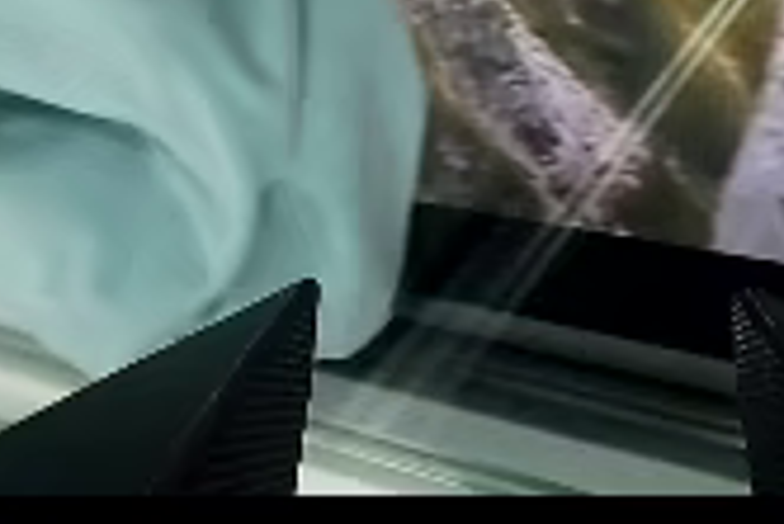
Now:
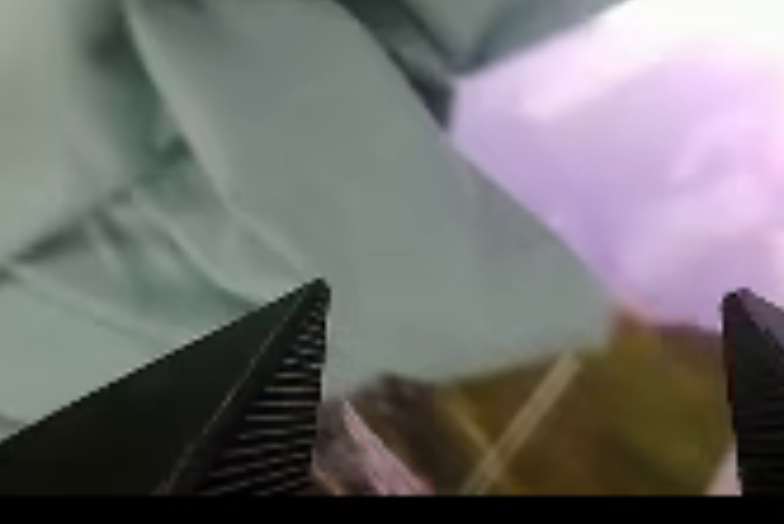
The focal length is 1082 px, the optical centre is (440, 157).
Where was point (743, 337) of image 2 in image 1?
on the gripper
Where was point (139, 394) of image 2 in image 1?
on the gripper
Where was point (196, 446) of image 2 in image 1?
on the gripper
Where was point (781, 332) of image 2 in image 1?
on the gripper
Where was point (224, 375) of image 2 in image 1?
on the gripper
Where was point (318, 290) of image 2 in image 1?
on the gripper
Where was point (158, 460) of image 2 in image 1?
on the gripper
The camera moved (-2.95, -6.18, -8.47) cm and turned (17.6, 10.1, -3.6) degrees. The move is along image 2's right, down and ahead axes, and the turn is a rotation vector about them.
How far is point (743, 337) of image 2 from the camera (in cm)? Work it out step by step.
Same point in image 1: it moves with the camera, so can't triangulate
Depth ≈ 15.7 cm
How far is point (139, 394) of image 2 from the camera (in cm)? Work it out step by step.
Same point in image 1: it moves with the camera, so can't triangulate
Depth ≈ 12.2 cm
